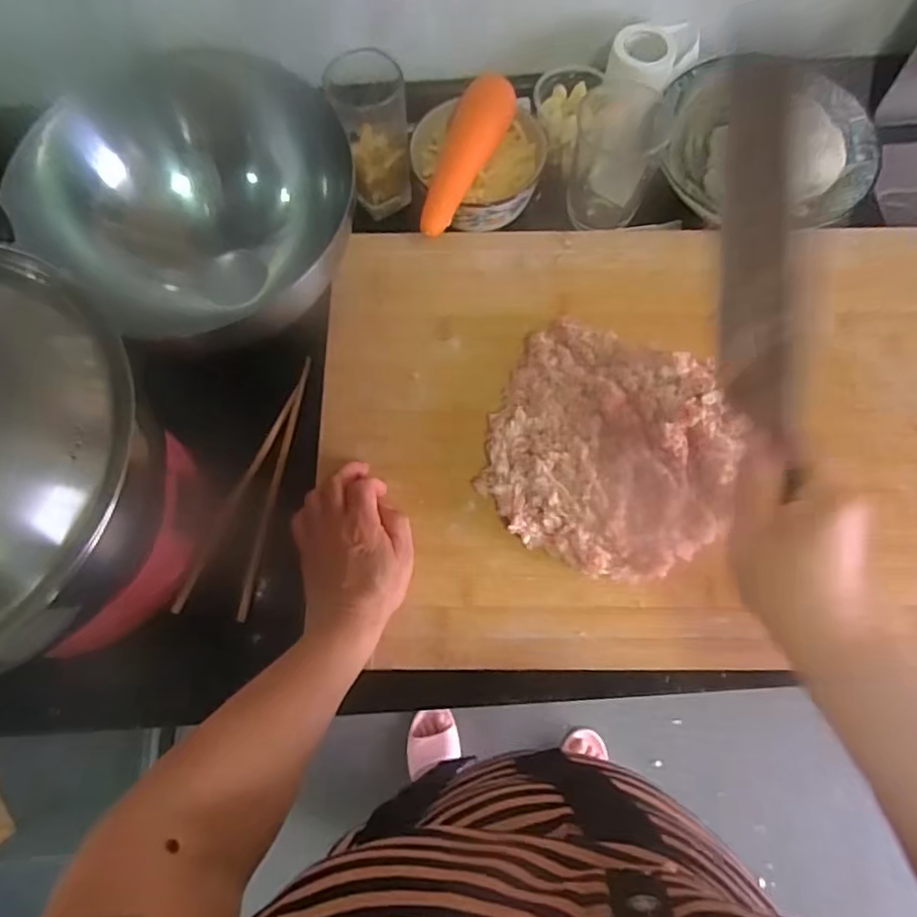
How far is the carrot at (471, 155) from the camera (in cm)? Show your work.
Endpoints: (503, 76), (424, 235)
Actual size ≈ 15.4 cm
Apparent size = √((503 − 424)² + (235 − 76)²) = 178 px
Focal length ≈ 610 px
Distance = focal length × actual size / apparent size = 610 × 15.4 / 178 = 52.8 cm
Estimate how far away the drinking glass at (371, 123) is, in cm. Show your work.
Endpoints: (353, 49), (402, 209)
Actual size ≈ 15.1 cm
Apparent size = √((402 − 353)² + (209 − 49)²) = 167 px
Distance = focal length × actual size / apparent size = 610 × 15.1 / 167 = 55.2 cm
